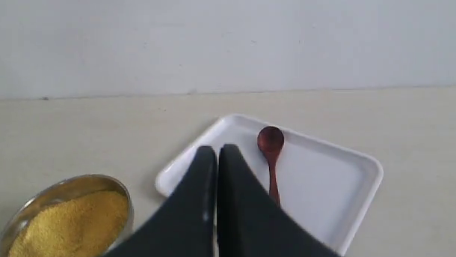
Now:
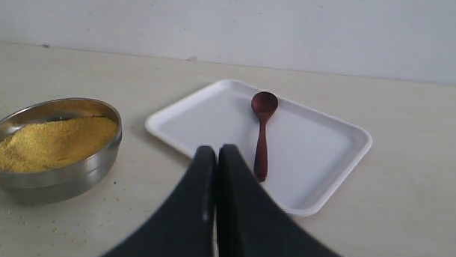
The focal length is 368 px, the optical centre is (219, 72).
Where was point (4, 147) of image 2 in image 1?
[21, 244]
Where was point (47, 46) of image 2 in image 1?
[47, 99]
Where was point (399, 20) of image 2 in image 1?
[394, 32]
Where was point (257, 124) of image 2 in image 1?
[266, 167]
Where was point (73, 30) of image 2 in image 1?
[70, 80]
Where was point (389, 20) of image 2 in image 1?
[384, 33]
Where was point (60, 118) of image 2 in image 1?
[71, 198]
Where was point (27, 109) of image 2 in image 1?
[36, 195]
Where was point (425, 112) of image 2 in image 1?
[432, 124]
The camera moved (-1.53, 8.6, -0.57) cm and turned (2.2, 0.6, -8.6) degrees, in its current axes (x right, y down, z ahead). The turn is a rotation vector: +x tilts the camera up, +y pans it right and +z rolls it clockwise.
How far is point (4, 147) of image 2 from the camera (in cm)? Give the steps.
Match in image 1: (21, 244)
Lens distortion: small
With the camera's turn undone = (21, 244) rotated by (-2.2, -0.6, 8.6) degrees = (-13, 230)
Parallax in y = 230 - 147 = 83 px
Pixels from centre = 230 - 72 = 158 px
Depth = (focal length · move down - pixels from centre · move ahead) / parallax = (368 · 8.6 - 158 · (-0.57)) / 83 = (3164.8 - (-90.06)) / 83 = 3254.86 / 83 = 39.2 cm
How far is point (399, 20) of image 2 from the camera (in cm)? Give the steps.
Match in image 1: (394, 32)
Lens distortion: small
With the camera's turn undone = (394, 32) rotated by (-2.2, -0.6, 8.6) degrees = (392, 72)
Parallax in y = 72 - 20 = 52 px
Pixels from centre = 72 - 72 = 0 px
Depth = (focal length · move down - pixels from centre · move ahead) / parallax = (368 · 8.6 - 0 · (-0.57)) / 52 = (3164.8 - 0) / 52 = 3164.8 / 52 = 60.9 cm
